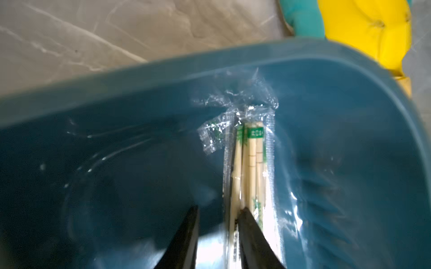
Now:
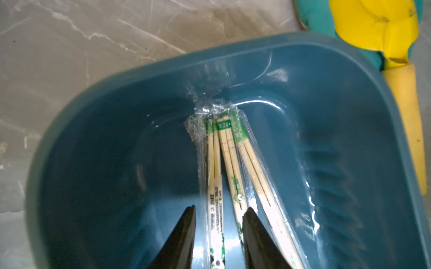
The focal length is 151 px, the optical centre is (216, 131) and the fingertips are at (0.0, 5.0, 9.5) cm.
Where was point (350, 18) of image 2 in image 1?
[342, 20]
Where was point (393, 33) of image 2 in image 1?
[389, 40]
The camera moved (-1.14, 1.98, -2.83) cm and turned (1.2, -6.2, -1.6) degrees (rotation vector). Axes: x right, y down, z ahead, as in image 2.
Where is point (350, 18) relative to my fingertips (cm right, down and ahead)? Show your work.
Match in image 1: (342, 20)
Lens distortion: small
With the camera's turn undone = (342, 20) rotated by (-1.2, 6.2, 1.6) degrees = (374, 17)
Disparity in x = 374 − 350 = 24 px
Pixels from centre = 374 − 216 = 158 px
Depth = (focal length × move right − pixels from centre × move ahead) ÷ disparity = (151 × (-1.14) − 158 × (-2.83)) ÷ 24 = (-172.14 − (-447.14)) ÷ 24 = 275 ÷ 24 = 11.5 cm
Right of the camera ≈ 10.3 cm
Down from the camera ≈ -8.1 cm
Offset = (right, down, depth) − fingertips = (10.3, -8.1, 11.5) − (0.0, 5.0, 9.5) = (10.3, -13.1, 2.0) cm
Would closing now pinch that exact spot? no
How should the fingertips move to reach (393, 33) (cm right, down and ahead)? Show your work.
Match in image 1: (389, 40)
Lens distortion: small
With the camera's turn undone = (389, 40) rotated by (-1.2, 6.2, 1.6) degrees = (432, 37)
Disparity in x = 432 − 393 = 39 px
Pixels from centre = 432 − 216 = 216 px
Depth = (focal length × move right − pixels from centre × move ahead) ÷ disparity = (151 × (-1.14) − 216 × (-2.83)) ÷ 39 = (-172.14 − (-611.28)) ÷ 39 = 439.14 ÷ 39 = 11.3 cm
Right of the camera ≈ 13.4 cm
Down from the camera ≈ -6.9 cm
Offset = (right, down, depth) − fingertips = (13.4, -6.9, 11.3) − (0.0, 5.0, 9.5) = (13.4, -11.9, 1.8) cm
Would closing now pinch that exact spot? no
